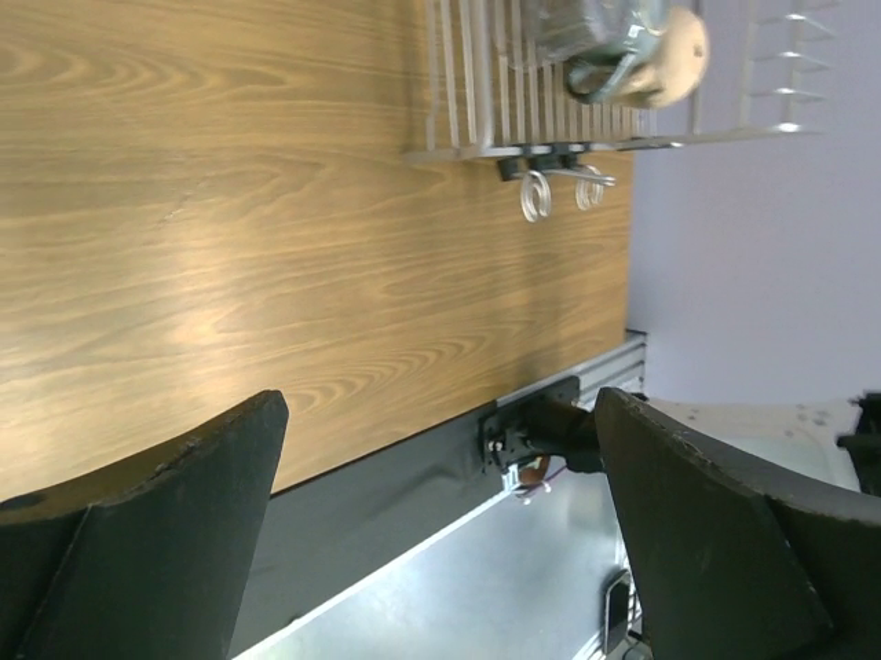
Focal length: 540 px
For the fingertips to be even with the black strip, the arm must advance 9.9 cm.
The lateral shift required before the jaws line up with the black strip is 7.4 cm to the left.
